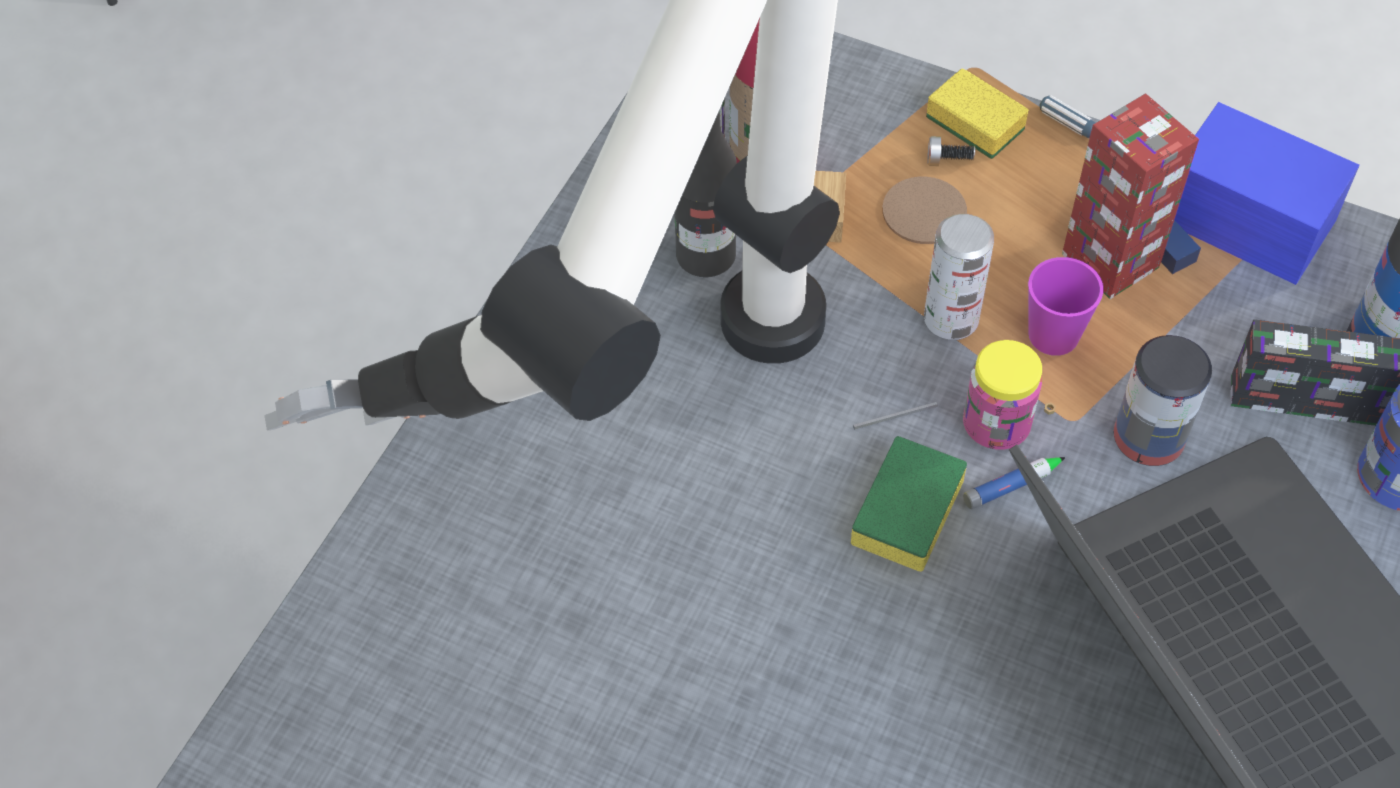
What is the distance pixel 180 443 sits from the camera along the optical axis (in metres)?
2.462

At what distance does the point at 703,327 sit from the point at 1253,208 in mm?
538

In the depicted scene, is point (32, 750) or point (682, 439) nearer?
point (682, 439)

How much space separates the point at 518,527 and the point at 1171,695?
0.589m

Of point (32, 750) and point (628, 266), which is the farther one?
point (32, 750)

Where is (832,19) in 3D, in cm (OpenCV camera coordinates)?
(10.4, -29.5, 146.0)

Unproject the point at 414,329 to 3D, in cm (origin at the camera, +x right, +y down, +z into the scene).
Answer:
(-39.4, -8.9, 256.1)

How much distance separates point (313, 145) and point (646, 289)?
3.593ft

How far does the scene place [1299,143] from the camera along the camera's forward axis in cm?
180.3

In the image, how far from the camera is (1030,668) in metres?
1.592

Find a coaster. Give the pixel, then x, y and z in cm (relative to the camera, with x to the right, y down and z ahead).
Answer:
(921, 207), at (22.4, -18.8, 187.2)

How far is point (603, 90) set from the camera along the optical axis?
2805mm

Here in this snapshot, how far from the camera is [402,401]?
1.219 metres

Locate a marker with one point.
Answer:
[1007,483]

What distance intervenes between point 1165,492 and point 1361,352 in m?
0.214

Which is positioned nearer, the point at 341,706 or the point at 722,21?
the point at 722,21

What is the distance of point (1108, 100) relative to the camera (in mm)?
2779

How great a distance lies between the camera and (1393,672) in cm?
157.3

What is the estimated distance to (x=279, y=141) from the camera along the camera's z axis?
2756 millimetres
